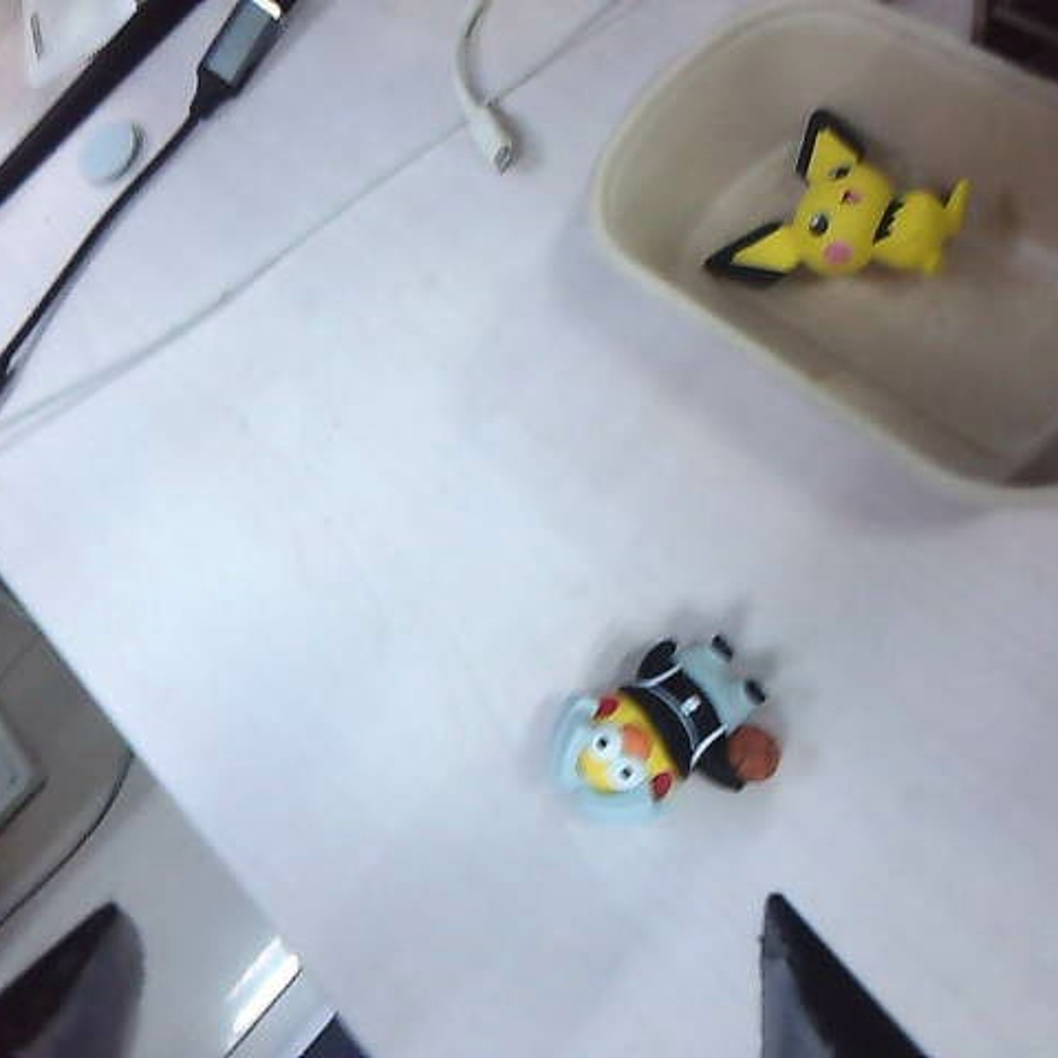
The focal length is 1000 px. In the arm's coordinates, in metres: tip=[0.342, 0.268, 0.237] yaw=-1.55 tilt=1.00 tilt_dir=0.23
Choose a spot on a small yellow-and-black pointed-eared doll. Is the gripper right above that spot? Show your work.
Small yellow-and-black pointed-eared doll: pixel (847, 203)
Going straight down, the gripper lands at: (758, 957)
Error right in the picture ≈ 0.047 m
Error up in the picture ≈ 0.213 m
Picture right, in the arm's axes = (cos(yaw), sin(yaw)) = (cos(-1.55), sin(-1.55)) = (0.021, -1.000)
Picture up, in the arm's axes = (-sin(yaw), cos(yaw)) = (1.000, 0.021)
Move = error right × picture right + error up × picture up = 0.047 × (0.021, -1.000) + 0.213 × (1.000, 0.021) = (0.214, -0.043) m
New position = tip + move = (0.342, 0.268) + (0.214, -0.043) = (0.556, 0.225) m
Length of the move = √(0.214² + (-0.043)²) = 0.218 m
Lined up (within 0.02 m)? 0.218 ≥ 0.02, so no
